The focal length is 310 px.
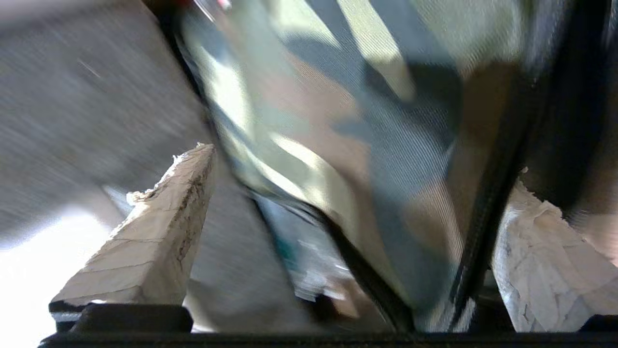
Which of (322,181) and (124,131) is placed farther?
(124,131)

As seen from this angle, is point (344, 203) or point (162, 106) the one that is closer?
point (344, 203)

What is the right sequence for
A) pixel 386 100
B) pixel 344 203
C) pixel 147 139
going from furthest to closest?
pixel 147 139
pixel 344 203
pixel 386 100

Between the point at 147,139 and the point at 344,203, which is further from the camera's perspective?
the point at 147,139

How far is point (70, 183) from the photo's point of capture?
0.510 m

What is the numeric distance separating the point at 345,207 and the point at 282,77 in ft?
0.330

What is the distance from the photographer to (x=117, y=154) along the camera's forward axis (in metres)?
0.546

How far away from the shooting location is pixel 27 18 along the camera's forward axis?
1.470ft

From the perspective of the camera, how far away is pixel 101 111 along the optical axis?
51.4cm

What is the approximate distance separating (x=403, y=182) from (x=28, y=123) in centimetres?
56.5

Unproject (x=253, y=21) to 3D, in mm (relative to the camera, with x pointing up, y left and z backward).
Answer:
(106, 39, -211)

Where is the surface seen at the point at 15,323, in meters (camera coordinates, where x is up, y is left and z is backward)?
(-0.245, 0.495, -0.519)

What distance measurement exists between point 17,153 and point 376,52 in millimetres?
565

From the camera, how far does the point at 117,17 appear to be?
0.511 m

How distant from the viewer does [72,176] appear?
0.508 metres

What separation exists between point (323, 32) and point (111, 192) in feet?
1.807

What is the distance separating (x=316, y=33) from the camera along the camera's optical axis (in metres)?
0.174

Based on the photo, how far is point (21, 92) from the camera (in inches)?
17.83

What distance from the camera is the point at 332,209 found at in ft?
0.752

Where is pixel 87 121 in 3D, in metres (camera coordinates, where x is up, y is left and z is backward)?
(0.091, 0.366, -0.504)

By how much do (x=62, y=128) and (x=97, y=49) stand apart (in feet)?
0.457

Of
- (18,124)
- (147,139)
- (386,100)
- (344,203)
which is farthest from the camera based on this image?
(147,139)

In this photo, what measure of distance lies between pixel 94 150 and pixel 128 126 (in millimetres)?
66
